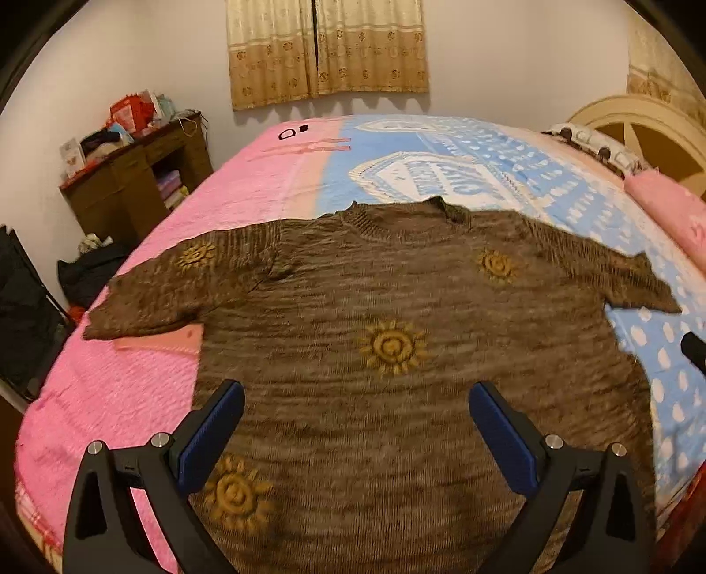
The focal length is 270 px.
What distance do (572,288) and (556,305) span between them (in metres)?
0.040

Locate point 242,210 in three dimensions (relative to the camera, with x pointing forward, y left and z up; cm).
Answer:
(37.3, 17.4, 14.3)

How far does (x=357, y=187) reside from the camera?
0.409 m

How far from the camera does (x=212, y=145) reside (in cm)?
172.8

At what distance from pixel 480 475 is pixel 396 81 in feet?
7.050

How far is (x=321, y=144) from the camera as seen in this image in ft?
2.122

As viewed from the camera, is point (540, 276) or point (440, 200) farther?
point (440, 200)

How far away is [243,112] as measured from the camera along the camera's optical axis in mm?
1571

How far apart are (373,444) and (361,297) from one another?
0.126 metres

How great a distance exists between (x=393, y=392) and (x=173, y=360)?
19.1cm

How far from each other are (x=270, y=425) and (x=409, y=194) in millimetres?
366

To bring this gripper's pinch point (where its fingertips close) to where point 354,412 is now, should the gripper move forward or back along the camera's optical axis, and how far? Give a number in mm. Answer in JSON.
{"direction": "forward", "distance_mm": 41}

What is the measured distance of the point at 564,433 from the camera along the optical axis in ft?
0.458

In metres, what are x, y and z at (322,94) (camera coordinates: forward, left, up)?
(1.490, 0.235, 1.480)

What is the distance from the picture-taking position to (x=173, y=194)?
1455mm

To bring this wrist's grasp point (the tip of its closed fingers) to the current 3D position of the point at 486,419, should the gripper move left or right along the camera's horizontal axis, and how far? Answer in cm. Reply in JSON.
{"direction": "right", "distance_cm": 4.9}

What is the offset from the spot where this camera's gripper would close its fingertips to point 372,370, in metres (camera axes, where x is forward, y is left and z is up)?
(0.061, -0.012, -0.013)

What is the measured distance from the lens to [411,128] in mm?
771

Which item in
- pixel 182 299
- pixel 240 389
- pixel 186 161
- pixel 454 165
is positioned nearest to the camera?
pixel 240 389

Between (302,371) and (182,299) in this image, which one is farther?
(182,299)

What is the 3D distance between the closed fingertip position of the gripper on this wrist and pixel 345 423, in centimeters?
5.8

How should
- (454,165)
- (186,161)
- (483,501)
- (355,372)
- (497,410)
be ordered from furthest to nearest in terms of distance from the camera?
(186,161)
(454,165)
(355,372)
(483,501)
(497,410)

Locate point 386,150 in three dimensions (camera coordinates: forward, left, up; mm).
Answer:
(568, -73, 364)

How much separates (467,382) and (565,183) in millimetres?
611

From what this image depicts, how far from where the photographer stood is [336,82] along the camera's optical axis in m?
1.432

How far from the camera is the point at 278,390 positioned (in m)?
0.183

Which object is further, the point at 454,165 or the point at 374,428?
the point at 454,165
